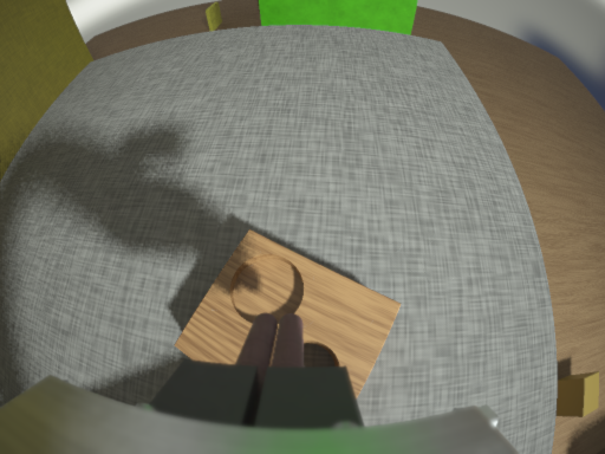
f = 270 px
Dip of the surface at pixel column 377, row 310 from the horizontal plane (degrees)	0
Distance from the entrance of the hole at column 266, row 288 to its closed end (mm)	8
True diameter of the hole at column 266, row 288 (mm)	43
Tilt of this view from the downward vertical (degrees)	28
